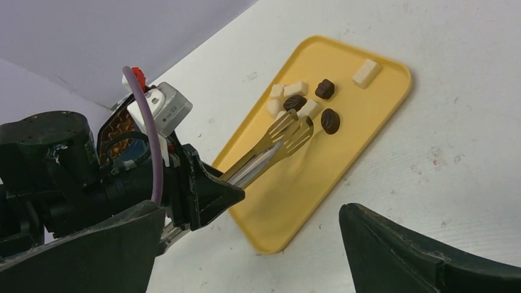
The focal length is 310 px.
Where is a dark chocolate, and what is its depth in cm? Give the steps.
Pixel: (330, 117)
Opposite edges: (330, 108), (330, 134)
Size in pixels = 134 − 108 = 26 px
Physical size ≈ 3.5 cm
Distance = focal length × physical size ÷ size in pixels = 310 × 3.5 ÷ 26 = 41.7 cm
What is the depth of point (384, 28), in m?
0.427
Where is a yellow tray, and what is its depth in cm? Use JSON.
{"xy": [286, 194], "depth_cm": 43.7}
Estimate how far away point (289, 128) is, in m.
0.403
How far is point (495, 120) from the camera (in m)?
0.302
